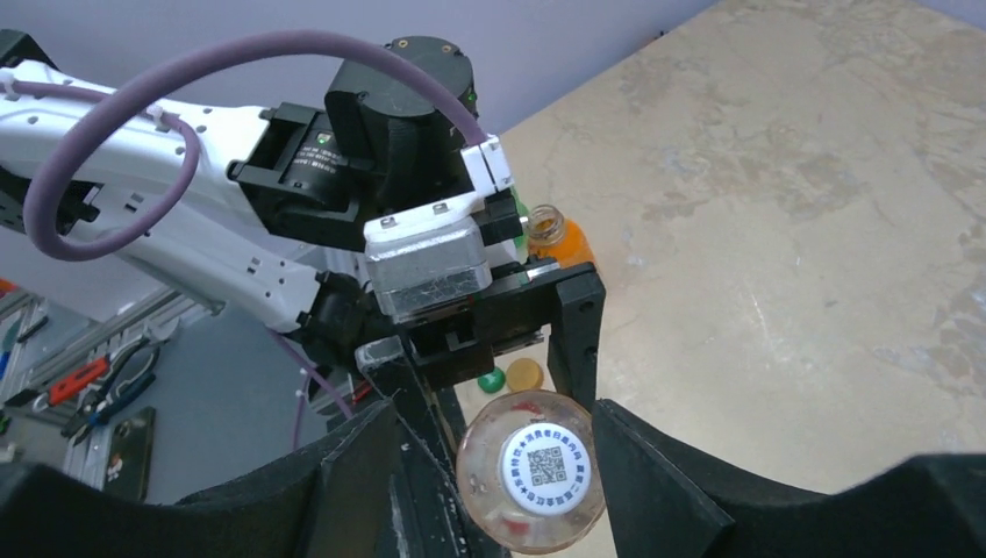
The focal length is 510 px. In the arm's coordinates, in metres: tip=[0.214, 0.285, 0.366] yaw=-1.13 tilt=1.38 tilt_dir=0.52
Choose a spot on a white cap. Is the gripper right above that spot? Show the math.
White cap: pixel (545, 467)
Spot straight below the gripper: (525, 438)
Gap right in the picture ≈ 0.006 m
Gap up in the picture ≈ -0.009 m
Picture right, in the arm's axes = (cos(yaw), sin(yaw)) = (cos(-1.13), sin(-1.13)) = (0.427, -0.904)
Picture up, in the arm's axes = (-sin(yaw), cos(yaw)) = (0.904, 0.427)
Move = gap right × picture right + gap up × picture up = 0.006 × (0.427, -0.904) + (-0.009) × (0.904, 0.427) = (-0.006, -0.009) m
New position = tip + move = (0.214, 0.285) + (-0.006, -0.009) = (0.208, 0.276) m
Length of the move = √((-0.006)² + (-0.009)²) = 0.011 m
Lined up (within 0.02 m)? 0.011 < 0.02, so yes
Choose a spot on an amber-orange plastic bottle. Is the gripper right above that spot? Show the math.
Amber-orange plastic bottle: pixel (556, 237)
Spot straight below the gripper: (525, 438)
Gap right in the picture ≈ -0.034 m, after correcting for the viewing angle (in raw pixels, the point is right of the landing spot)
Gap up in the picture ≈ 0.273 m
Picture right, in the arm's axes = (cos(yaw), sin(yaw)) = (cos(-1.13), sin(-1.13)) = (0.427, -0.904)
Picture up, in the arm's axes = (-sin(yaw), cos(yaw)) = (0.904, 0.427)
Move = gap right × picture right + gap up × picture up = -0.034 × (0.427, -0.904) + 0.273 × (0.904, 0.427) = (0.232, 0.147) m
New position = tip + move = (0.214, 0.285) + (0.232, 0.147) = (0.446, 0.432) m
Length of the move = √(0.232² + 0.147²) = 0.275 m
Lined up (within 0.02 m)? 0.275 ≥ 0.02, so no
